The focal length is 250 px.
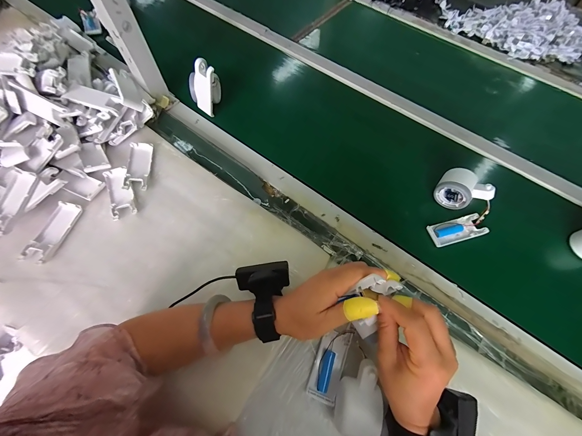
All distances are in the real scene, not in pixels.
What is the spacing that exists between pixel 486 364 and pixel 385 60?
2.587ft

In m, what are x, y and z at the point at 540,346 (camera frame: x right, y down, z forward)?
(0.361, 0.186, 0.358)

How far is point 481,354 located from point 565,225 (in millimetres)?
327

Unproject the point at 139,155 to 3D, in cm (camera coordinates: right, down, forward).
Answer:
(-28.2, -11.5, 46.0)

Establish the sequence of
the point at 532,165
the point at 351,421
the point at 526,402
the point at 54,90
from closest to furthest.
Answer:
the point at 351,421, the point at 526,402, the point at 54,90, the point at 532,165

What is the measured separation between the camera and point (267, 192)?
45.5 cm

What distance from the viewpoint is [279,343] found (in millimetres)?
349

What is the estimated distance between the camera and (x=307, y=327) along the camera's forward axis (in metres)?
0.261

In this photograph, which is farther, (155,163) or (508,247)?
(508,247)

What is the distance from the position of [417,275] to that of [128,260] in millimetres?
463

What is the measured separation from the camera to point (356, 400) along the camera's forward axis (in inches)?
11.30

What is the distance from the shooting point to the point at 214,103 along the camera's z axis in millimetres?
524

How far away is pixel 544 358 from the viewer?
1.151 ft

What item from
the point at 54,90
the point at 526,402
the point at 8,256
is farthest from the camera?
the point at 54,90

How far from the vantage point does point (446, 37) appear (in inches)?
27.51

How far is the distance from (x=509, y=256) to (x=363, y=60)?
0.660m

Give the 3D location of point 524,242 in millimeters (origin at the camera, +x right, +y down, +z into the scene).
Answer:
(495, 52, 524)

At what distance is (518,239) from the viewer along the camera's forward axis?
1.752ft

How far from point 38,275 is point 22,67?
1.137 feet

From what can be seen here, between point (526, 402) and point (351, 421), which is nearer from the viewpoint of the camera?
point (351, 421)

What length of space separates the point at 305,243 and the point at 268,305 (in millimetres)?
128

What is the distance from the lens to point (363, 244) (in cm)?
42.3

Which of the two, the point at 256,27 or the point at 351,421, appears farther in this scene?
the point at 256,27
